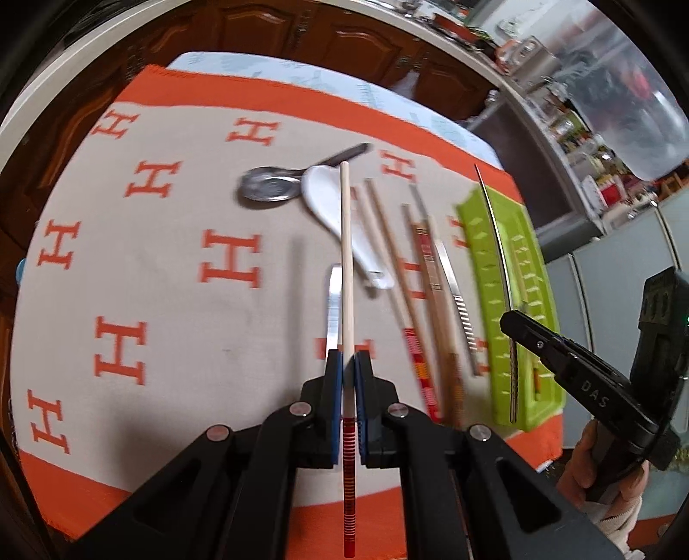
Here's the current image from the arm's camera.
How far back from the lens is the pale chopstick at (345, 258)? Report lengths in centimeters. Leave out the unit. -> 14.2
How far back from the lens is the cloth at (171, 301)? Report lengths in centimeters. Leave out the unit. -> 16.0
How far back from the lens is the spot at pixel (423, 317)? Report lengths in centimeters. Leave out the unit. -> 23.7
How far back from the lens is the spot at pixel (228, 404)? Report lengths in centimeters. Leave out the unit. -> 15.6
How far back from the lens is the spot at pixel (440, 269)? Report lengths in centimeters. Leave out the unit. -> 26.2
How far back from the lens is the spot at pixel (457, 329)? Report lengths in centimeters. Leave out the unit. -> 25.0
